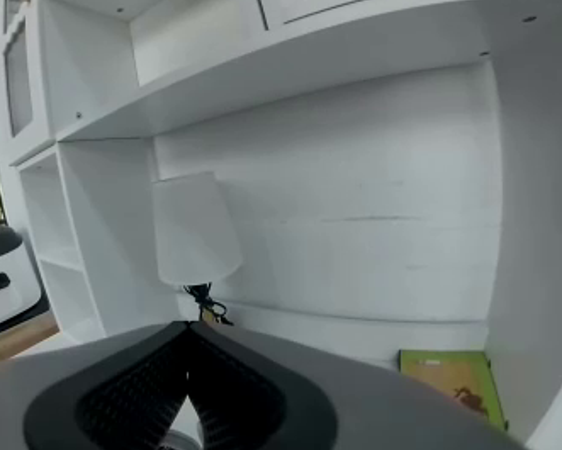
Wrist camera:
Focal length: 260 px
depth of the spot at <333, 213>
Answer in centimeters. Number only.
47.5
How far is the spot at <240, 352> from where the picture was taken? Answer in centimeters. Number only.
8.5
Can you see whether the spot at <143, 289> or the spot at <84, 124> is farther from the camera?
spot at <143, 289>
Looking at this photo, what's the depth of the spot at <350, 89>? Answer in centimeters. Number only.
40.5
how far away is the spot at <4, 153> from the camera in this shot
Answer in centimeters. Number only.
90.3
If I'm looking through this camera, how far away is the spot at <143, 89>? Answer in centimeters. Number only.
23.6
